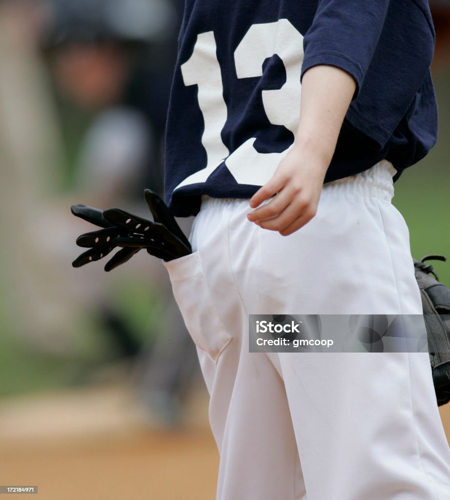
Query: Under 80 cm from the camera, the number 3 on jersey near (x=271, y=100)?
Result: nope
Query: Given 62 cm, is the elastic waistband near (x=345, y=185) nearer the camera than that?
Result: nope
Query: quick q: the spot at pixel (x=288, y=348) under 60 cm from the cam?
Result: nope
Query: Tell me how far into the scene the spot at pixel (x=321, y=101) sits, measured from the camera.
Result: approximately 118 cm
Query: Kindly provide the distance between the elastic waistband near (x=345, y=185) and the number 3 on jersey near (x=271, y=100).
Result: approximately 13 cm
Query: what is distance of the spot at pixel (x=223, y=180) to the camera
Result: approximately 134 cm
Query: Not the pixel distance, the real one: how far is the spot at pixel (x=321, y=101) from the spot at pixel (x=223, y=180)?
Result: approximately 20 cm
Query: How much is the distance from the spot at pixel (x=288, y=348) to the spot at pixel (x=340, y=92)?
Result: approximately 31 cm
